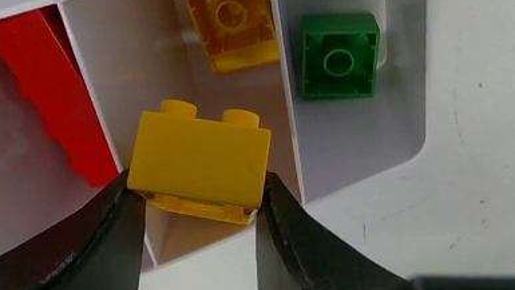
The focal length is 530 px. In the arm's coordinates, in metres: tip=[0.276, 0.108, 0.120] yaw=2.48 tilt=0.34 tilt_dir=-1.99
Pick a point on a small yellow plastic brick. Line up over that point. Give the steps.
Small yellow plastic brick: at (199, 154)
Where the gripper would land: (200, 179)
Gap right in the picture ≈ 0.001 m
Gap up in the picture ≈ 0.018 m
Picture right, in the arm's axes = (cos(yaw), sin(yaw)) = (cos(2.48), sin(2.48)) = (-0.789, 0.614)
Picture up, in the arm's axes = (-sin(yaw), cos(yaw)) = (-0.614, -0.789)
Move = gap right × picture right + gap up × picture up = 0.001 × (-0.789, 0.614) + 0.018 × (-0.614, -0.789) = (-0.012, -0.014) m
Target = tip + move = (0.276, 0.108) + (-0.012, -0.014) = (0.264, 0.094) m
Length of the move = √((-0.012)² + (-0.014)²) = 0.018 m
Already lined up (within 0.02 m)? 0.018 < 0.02, so yes
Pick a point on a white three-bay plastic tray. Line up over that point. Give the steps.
White three-bay plastic tray: at (403, 60)
Where the gripper would land: (200, 179)
Gap right in the picture ≈ 0.072 m
Gap up in the picture ≈ 0.002 m
Picture right, in the arm's axes = (cos(yaw), sin(yaw)) = (cos(2.48), sin(2.48)) = (-0.789, 0.614)
Picture up, in the arm's axes = (-sin(yaw), cos(yaw)) = (-0.614, -0.789)
Move = gap right × picture right + gap up × picture up = 0.072 × (-0.789, 0.614) + 0.002 × (-0.614, -0.789) = (-0.058, 0.043) m
Target = tip + move = (0.276, 0.108) + (-0.058, 0.043) = (0.218, 0.151) m
Length of the move = √((-0.058)² + 0.043²) = 0.072 m
Already lined up (within 0.02 m)? 0.072 ≥ 0.02, so no
